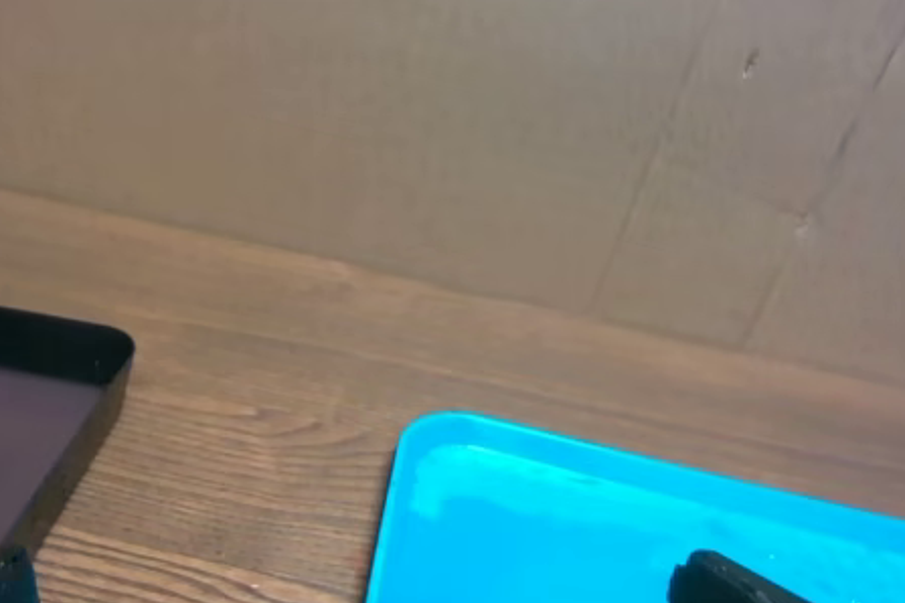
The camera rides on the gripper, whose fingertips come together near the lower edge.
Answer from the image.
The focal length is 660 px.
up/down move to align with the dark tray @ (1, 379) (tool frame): down 109 millimeters
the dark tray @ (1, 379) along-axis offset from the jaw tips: 258 millimeters
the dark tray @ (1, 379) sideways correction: left 204 millimeters
